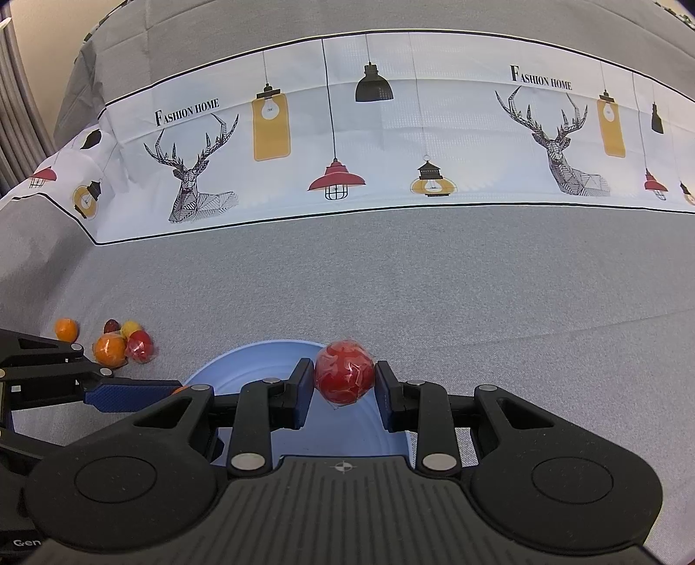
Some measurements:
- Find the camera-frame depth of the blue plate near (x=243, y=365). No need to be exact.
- roughly 0.26m
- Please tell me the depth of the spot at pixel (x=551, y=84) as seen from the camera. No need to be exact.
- roughly 0.39m
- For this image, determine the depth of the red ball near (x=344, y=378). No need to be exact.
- roughly 0.14m
